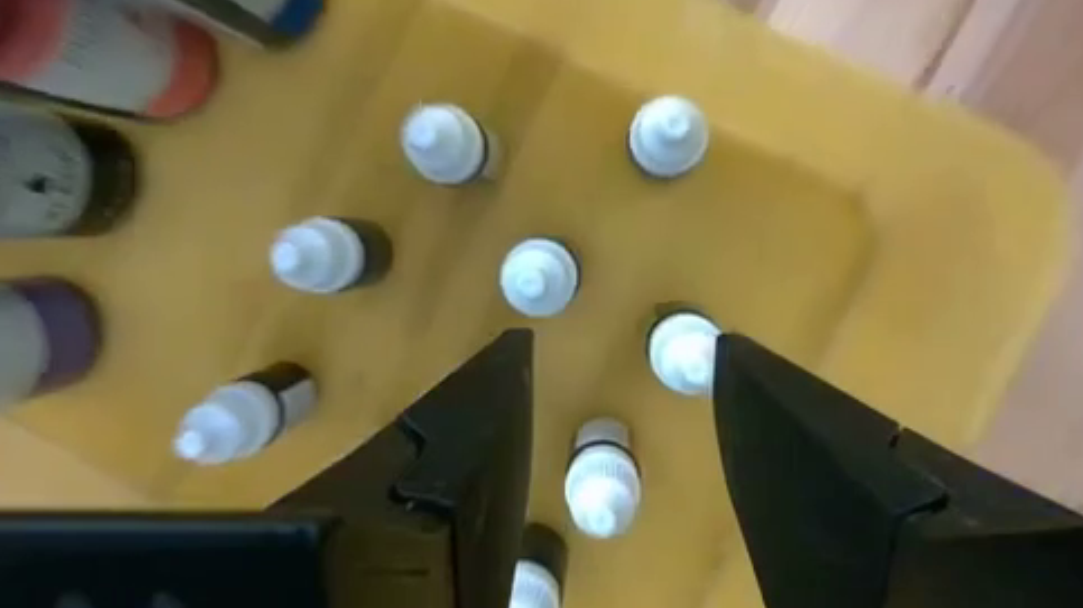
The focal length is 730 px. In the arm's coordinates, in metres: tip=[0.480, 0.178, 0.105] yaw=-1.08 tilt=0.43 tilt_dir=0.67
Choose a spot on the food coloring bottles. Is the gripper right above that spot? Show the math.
Food coloring bottles: at (537, 274)
Going straight down, the gripper lands at: (636, 338)
Offset right in the image ≈ -0.022 m
Offset up in the image ≈ 0.016 m
Image right, in the arm's axes = (cos(yaw), sin(yaw)) = (cos(-1.08), sin(-1.08)) = (0.471, -0.882)
Image up, in the arm's axes = (-sin(yaw), cos(yaw)) = (0.882, 0.471)
Move = offset right × image right + offset up × image up = -0.022 × (0.471, -0.882) + 0.016 × (0.882, 0.471) = (0.004, 0.027) m
Goal = tip + move = (0.480, 0.178) + (0.004, 0.027) = (0.484, 0.205) m
Length of the move = √(0.004² + 0.027²) = 0.027 m
Lined up (within 0.02 m)? 0.027 ≥ 0.02, so no
